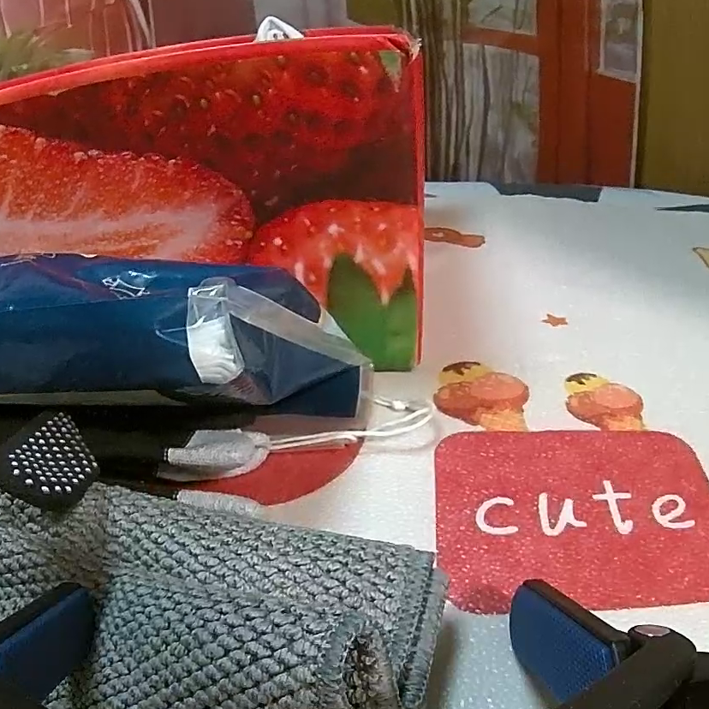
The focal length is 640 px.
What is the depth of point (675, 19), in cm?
44.6
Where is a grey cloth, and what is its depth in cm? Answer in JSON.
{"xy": [240, 634], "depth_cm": 11.3}
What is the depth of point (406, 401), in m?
0.240
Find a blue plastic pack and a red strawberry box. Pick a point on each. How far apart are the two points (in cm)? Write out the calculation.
Blue plastic pack: pixel (31, 329), depth ≈ 15.8 cm
Red strawberry box: pixel (283, 155), depth ≈ 20.6 cm
Gap in the image plane ≈ 9.5 cm
Depth gap = 20.6 - 15.8 = 4.8 cm
Straight-line distance = √(gap in the image plane² + depth gap²) = √(9.5² + 4.8²) = 10.6 cm
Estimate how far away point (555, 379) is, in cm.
24.3
